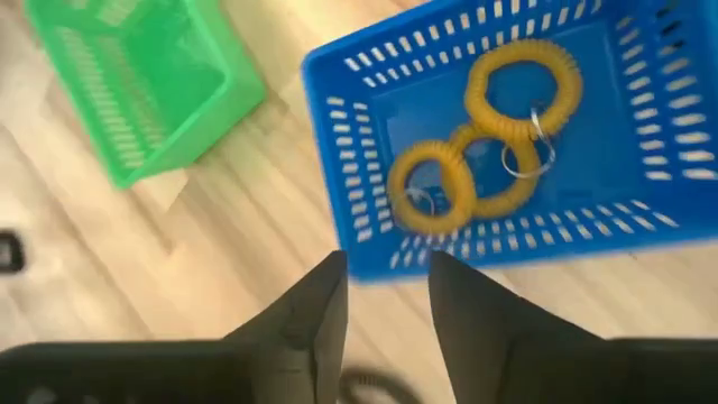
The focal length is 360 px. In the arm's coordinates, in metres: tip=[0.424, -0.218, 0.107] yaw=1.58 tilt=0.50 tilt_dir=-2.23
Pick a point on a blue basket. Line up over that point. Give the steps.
Blue basket: pixel (624, 196)
Spot straight below the gripper: (444, 229)
Gap right in the image ≈ 0.083 m
Gap up in the image ≈ 0.018 m
Image right, in the arm's axes = (cos(yaw), sin(yaw)) = (cos(1.58), sin(1.58)) = (-0.009, 1.000)
Image up, in the arm's axes = (-sin(yaw), cos(yaw)) = (-1.000, -0.009)
Move = gap right × image right + gap up × image up = 0.083 × (-0.009, 1.000) + 0.018 × (-1.000, -0.009) = (-0.019, 0.083) m
Target = tip + move = (0.424, -0.218) + (-0.019, 0.083) = (0.405, -0.135) m
Distance to move = √((-0.019)² + 0.083²) = 0.085 m
Already lined up (within 0.02 m)? 0.085 ≥ 0.02, so no
